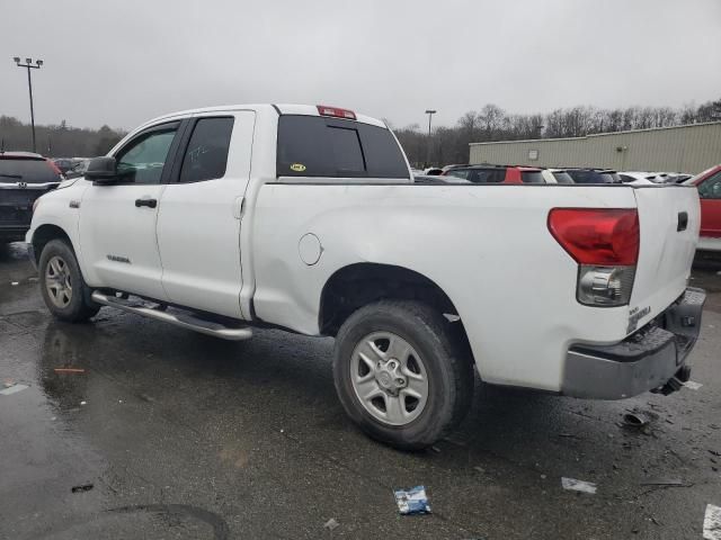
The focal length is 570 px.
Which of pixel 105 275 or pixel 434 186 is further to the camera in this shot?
pixel 105 275

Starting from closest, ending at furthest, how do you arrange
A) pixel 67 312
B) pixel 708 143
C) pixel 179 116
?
pixel 179 116, pixel 67 312, pixel 708 143

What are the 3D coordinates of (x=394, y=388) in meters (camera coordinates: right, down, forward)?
(0.19, 0.67, 3.19)

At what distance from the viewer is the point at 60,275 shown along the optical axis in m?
5.63

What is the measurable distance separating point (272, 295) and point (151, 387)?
1276 millimetres

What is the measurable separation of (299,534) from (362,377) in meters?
1.03

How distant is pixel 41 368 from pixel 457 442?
11.0 feet

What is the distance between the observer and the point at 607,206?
8.06 ft

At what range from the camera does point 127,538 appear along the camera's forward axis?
246 centimetres

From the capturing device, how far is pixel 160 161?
4578mm

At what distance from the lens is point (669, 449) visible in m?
3.34

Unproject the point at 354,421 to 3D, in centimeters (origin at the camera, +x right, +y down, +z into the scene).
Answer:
(-4, 91, 342)

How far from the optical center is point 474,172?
46.0 feet

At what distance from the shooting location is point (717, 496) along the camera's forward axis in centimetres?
285

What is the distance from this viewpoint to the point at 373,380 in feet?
10.8

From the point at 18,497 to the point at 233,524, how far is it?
1.10 meters

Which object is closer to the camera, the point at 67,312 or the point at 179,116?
the point at 179,116

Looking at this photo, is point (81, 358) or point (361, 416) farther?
point (81, 358)

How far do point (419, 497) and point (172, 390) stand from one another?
2.13 m

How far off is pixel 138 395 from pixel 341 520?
2049 mm

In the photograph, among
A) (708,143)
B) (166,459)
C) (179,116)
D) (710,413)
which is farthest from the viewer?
(708,143)

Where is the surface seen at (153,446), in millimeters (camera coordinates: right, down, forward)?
(-1196, 1020, 3275)

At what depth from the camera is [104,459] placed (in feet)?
10.3
